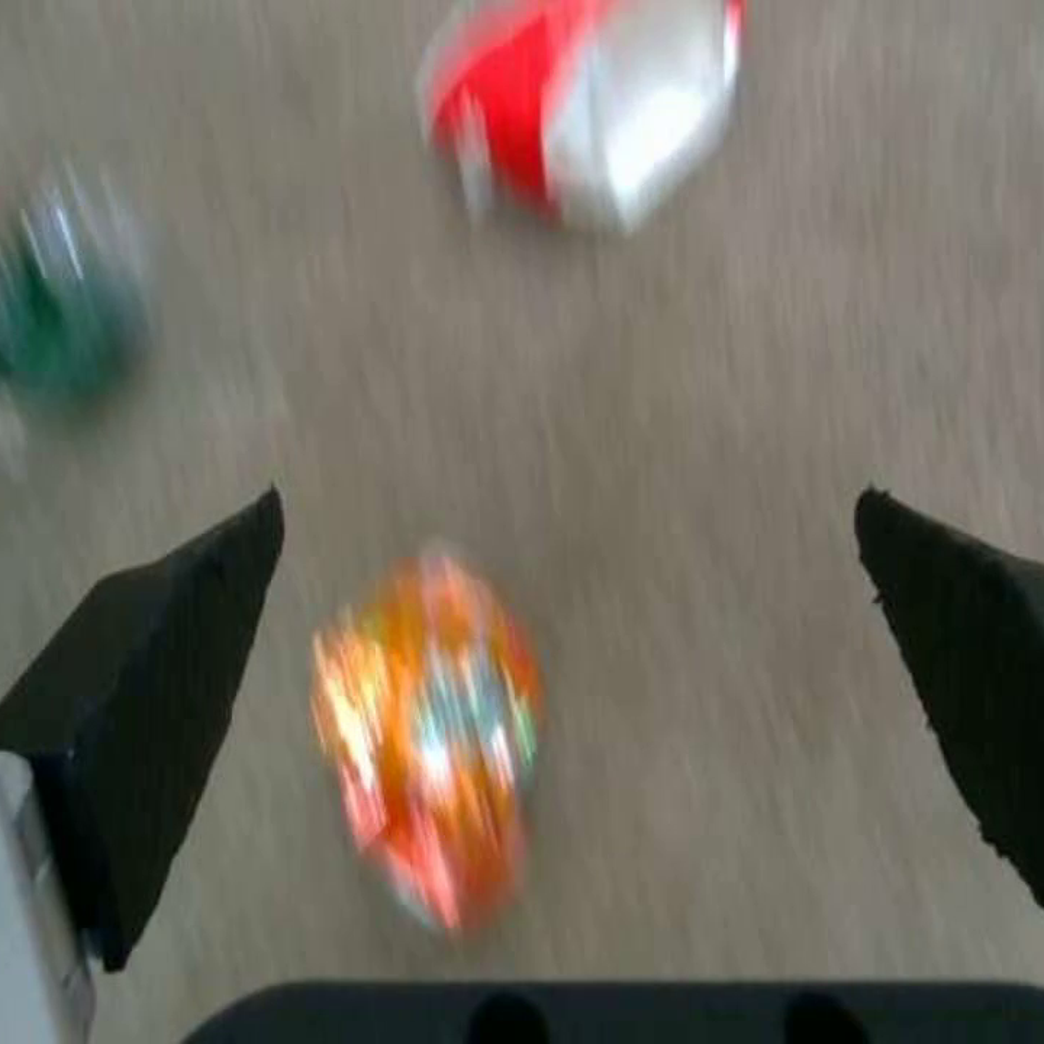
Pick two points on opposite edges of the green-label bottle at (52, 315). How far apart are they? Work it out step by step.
Physical size ≈ 11.4 cm
Edges: (2, 384), (131, 209)
Size in pixels = sqrt((131 - 2)^2 + (384 - 209)^2) = 217 px
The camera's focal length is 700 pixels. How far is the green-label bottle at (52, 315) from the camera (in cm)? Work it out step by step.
Distance = focal length * physical size / size in pixels = 700 * 11.4 / 217 = 36.8 cm
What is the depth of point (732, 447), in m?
0.30
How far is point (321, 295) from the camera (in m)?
0.37
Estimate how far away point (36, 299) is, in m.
0.34
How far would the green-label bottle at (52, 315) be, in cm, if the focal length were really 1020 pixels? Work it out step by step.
Distance = focal length * physical size / size in pixels = 1020 * 11.4 / 217 = 53.6 cm
